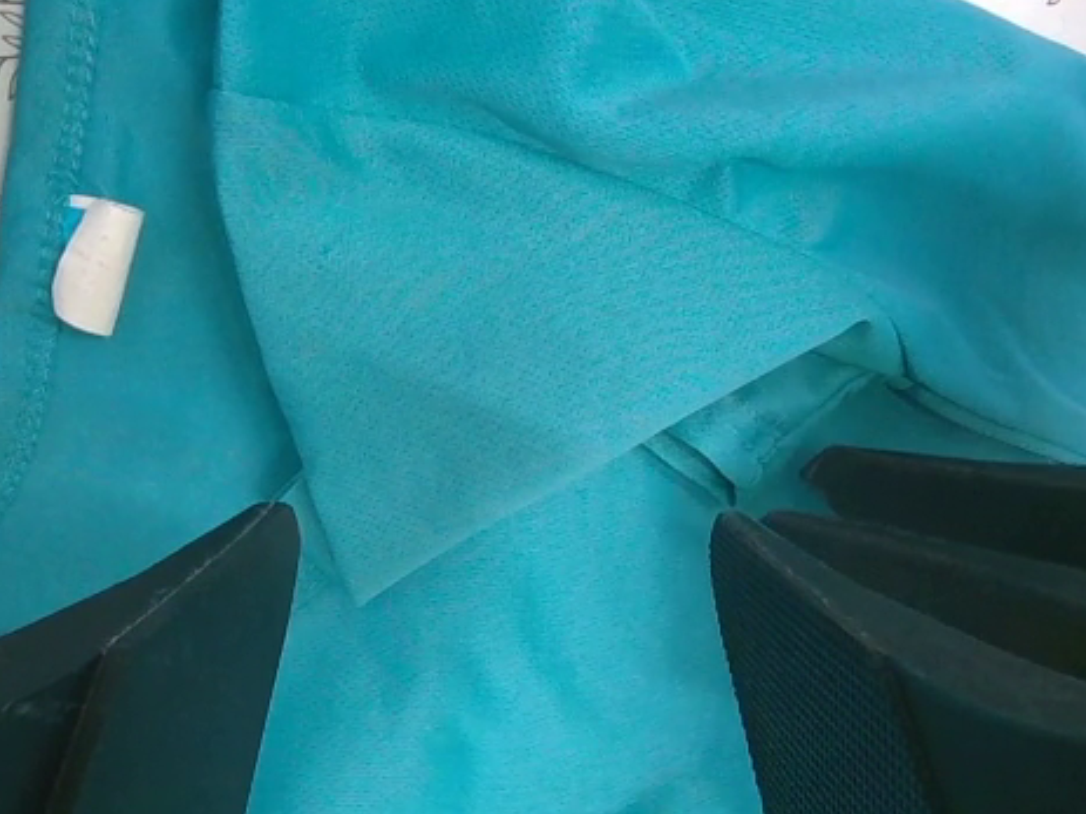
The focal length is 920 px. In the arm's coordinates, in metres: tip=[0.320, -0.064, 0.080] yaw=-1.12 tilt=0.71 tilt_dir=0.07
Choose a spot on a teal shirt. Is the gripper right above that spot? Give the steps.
Teal shirt: at (573, 198)
Spot straight below the gripper: (433, 460)
Gap right in the picture ≈ 0.029 m
Gap up in the picture ≈ 0.054 m
Picture right, in the arm's axes = (cos(yaw), sin(yaw)) = (cos(-1.12), sin(-1.12)) = (0.436, -0.900)
Picture up, in the arm's axes = (-sin(yaw), cos(yaw)) = (0.900, 0.436)
Move = gap right * picture right + gap up * picture up = 0.029 * (0.436, -0.900) + 0.054 * (0.900, 0.436) = (0.061, -0.003) m
Goal = tip + move = (0.320, -0.064) + (0.061, -0.003) = (0.381, -0.067) m
Distance to move = sqrt(0.061^2 + (-0.003)^2) = 0.061 m
Lined up (within 0.02 m)? 0.061 >= 0.02, so no
